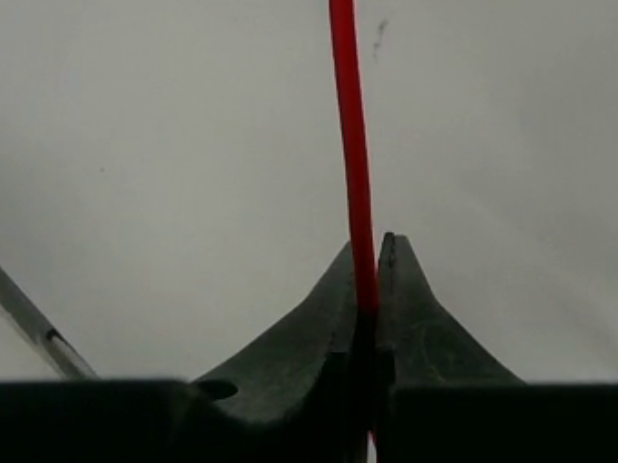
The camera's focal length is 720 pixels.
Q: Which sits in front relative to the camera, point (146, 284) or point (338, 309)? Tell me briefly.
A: Pretty sure it's point (338, 309).
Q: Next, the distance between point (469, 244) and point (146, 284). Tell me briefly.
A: About 0.14 metres.
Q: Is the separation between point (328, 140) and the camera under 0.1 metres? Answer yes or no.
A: No.
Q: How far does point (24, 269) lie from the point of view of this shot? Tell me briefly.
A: Roughly 0.35 metres from the viewpoint.
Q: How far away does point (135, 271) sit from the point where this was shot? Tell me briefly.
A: Depth: 0.31 metres.
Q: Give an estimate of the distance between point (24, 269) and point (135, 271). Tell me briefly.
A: Best guess: 0.07 metres.
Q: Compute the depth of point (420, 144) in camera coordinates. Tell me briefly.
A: Approximately 0.23 metres.
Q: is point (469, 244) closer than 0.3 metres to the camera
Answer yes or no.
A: Yes.
